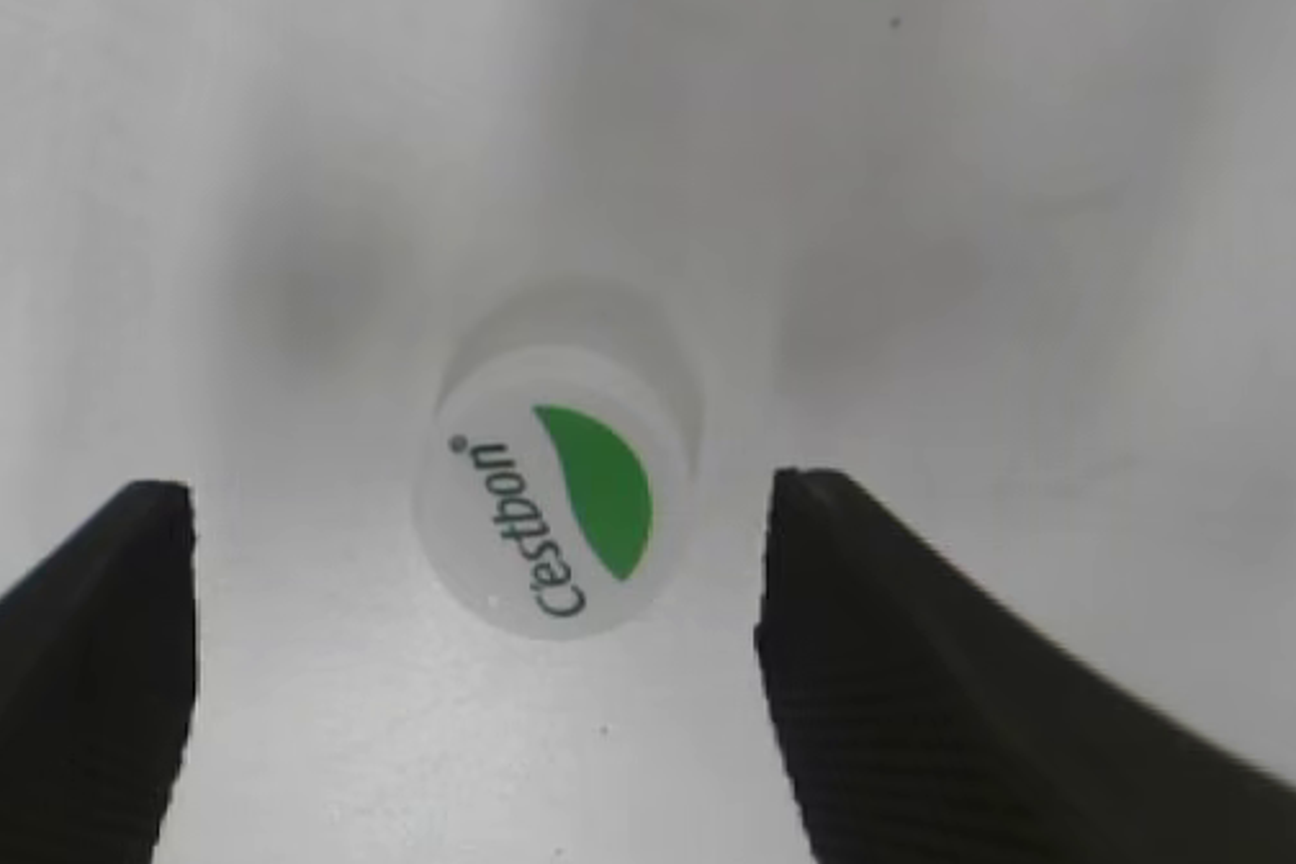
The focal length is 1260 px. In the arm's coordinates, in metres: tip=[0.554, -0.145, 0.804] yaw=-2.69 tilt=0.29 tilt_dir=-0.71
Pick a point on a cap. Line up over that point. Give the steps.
Cap: pixel (559, 482)
Going straight down, the gripper lands at: (504, 486)
Offset right in the image: about 0.006 m
Offset up in the image: about 0.001 m
Image right, in the arm's axes = (cos(yaw), sin(yaw)) = (cos(-2.69), sin(-2.69)) = (-0.900, -0.436)
Image up, in the arm's axes = (-sin(yaw), cos(yaw)) = (0.436, -0.900)
Move = offset right * image right + offset up * image up = 0.006 * (-0.900, -0.436) + 0.001 * (0.436, -0.900) = (-0.005, -0.004) m
Target = tip + move = (0.554, -0.145) + (-0.005, -0.004) = (0.549, -0.149) m
Distance to move = sqrt((-0.005)^2 + (-0.004)^2) = 0.006 m
Already lined up (within 0.02 m)? 0.006 < 0.02, so yes
